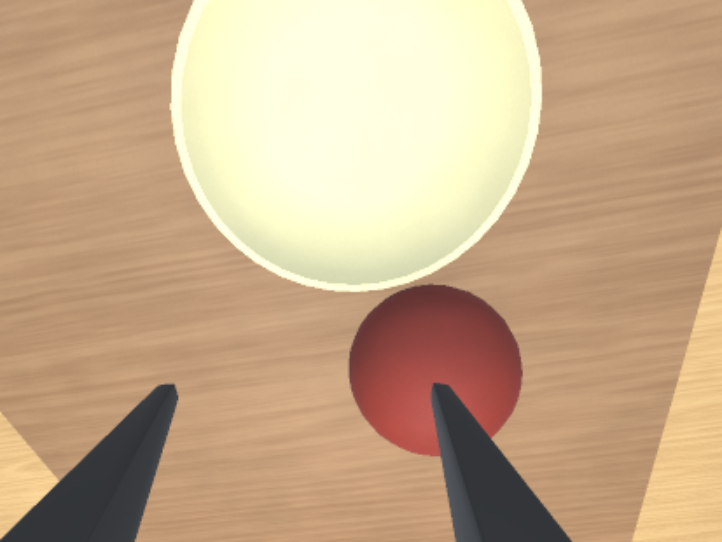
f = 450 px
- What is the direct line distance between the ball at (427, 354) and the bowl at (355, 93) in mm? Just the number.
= 91
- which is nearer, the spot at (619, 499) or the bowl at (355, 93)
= bowl at (355, 93)
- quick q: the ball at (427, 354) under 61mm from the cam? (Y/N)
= N
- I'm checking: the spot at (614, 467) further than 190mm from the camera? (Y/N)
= Y
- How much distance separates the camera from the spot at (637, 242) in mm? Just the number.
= 195
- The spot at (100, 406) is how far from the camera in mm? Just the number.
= 230
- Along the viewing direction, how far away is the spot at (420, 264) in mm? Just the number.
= 171
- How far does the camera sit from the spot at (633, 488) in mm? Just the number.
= 275
